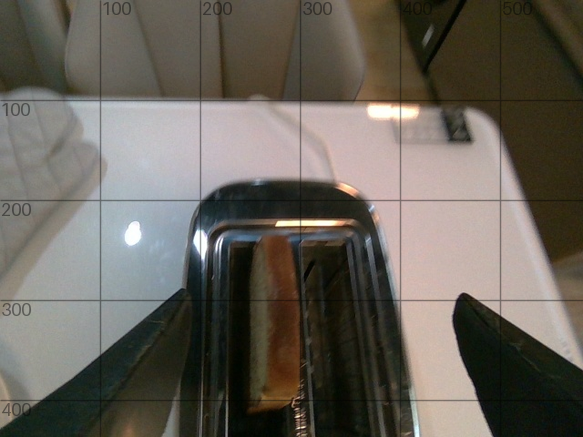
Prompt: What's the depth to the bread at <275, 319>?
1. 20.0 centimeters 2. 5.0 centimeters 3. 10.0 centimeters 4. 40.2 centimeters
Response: 1. 20.0 centimeters

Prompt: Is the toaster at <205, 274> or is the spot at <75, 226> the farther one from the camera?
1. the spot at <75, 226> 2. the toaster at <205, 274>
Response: 1. the spot at <75, 226>

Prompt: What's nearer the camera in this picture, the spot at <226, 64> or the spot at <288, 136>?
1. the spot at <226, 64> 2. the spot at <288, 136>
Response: 2. the spot at <288, 136>

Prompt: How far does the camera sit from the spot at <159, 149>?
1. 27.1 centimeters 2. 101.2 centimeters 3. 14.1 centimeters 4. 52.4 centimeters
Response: 4. 52.4 centimeters

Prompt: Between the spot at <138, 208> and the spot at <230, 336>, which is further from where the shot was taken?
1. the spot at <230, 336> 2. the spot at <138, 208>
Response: 2. the spot at <138, 208>

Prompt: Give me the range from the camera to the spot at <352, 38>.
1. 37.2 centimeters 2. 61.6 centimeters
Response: 2. 61.6 centimeters

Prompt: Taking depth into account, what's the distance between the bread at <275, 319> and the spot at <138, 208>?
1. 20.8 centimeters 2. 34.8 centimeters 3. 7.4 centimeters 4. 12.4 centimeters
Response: 2. 34.8 centimeters

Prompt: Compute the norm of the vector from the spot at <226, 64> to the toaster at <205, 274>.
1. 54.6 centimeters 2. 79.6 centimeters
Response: 1. 54.6 centimeters

